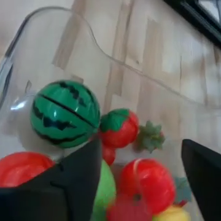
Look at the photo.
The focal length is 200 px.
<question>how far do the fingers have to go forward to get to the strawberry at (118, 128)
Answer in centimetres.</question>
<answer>9.3 cm</answer>
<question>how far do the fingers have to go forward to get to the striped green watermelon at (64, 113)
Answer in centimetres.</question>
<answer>5.2 cm</answer>
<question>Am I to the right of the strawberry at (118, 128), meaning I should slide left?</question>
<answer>Yep</answer>
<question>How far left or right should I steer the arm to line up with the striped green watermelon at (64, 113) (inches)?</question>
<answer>2.3 in left</answer>
